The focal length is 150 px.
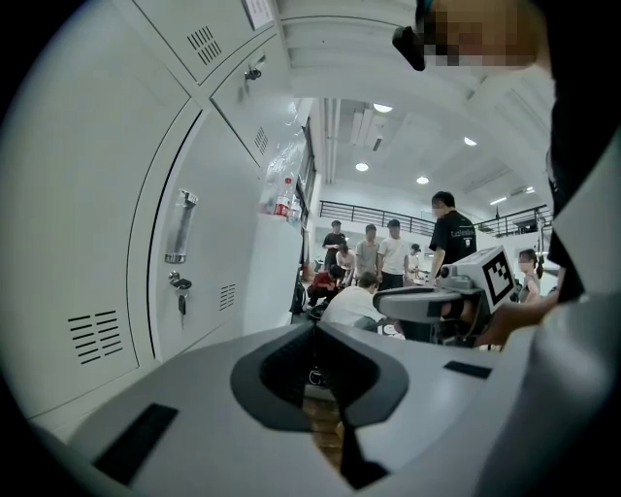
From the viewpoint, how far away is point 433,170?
3.983 metres

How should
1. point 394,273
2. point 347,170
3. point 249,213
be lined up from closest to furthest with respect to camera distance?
point 249,213, point 394,273, point 347,170

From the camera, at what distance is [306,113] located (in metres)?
1.997

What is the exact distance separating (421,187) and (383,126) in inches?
127.16

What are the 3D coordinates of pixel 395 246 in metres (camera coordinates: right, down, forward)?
(1.284, -0.024, 2.061)

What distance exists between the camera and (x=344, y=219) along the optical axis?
5.252 meters

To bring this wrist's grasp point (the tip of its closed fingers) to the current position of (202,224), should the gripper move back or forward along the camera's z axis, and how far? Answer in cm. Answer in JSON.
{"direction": "forward", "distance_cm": 11.7}

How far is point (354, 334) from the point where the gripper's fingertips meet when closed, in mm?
34

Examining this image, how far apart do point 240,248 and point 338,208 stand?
5254mm

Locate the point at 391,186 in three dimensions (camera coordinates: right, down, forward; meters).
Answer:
(3.283, -2.499, 5.321)

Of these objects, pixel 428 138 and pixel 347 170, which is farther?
pixel 347 170

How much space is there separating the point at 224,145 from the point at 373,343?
1.233 ft

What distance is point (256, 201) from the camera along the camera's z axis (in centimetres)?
42.8

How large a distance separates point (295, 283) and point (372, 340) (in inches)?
36.87

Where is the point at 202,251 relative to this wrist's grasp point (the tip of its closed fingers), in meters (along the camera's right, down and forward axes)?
(-0.211, -0.046, 0.126)

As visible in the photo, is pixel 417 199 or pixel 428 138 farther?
pixel 417 199

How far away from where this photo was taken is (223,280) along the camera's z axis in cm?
31.6

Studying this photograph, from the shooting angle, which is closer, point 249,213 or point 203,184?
point 203,184

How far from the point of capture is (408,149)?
357.5 cm

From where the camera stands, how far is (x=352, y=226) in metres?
5.229

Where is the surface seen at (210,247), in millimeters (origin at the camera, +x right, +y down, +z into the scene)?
(-201, -1, 257)

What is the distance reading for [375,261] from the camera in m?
2.174

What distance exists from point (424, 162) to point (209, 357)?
618.4 centimetres

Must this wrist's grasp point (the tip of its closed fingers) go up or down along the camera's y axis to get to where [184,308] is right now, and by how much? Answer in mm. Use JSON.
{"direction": "down", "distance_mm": 34}

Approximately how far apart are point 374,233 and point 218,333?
2.276 m

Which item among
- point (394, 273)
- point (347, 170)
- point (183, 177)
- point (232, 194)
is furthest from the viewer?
point (347, 170)

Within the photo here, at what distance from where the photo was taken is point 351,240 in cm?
521.1
